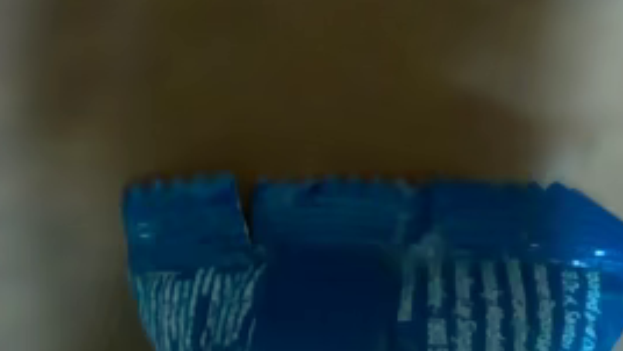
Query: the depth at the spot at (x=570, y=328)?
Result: 8.3 cm
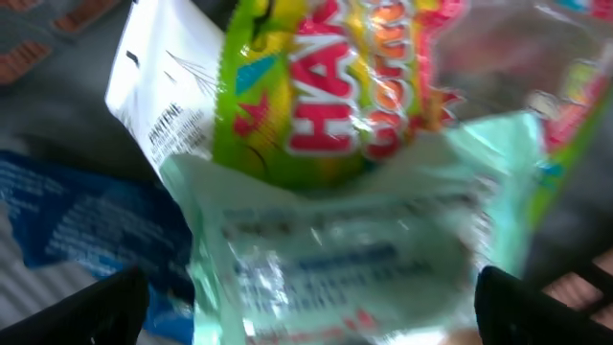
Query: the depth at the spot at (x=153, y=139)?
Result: 12.8 cm
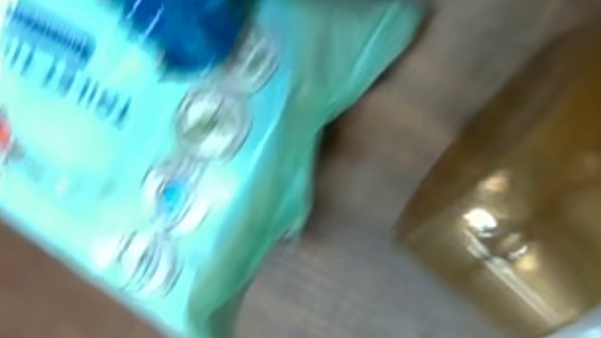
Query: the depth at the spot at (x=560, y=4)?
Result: 12.0 cm
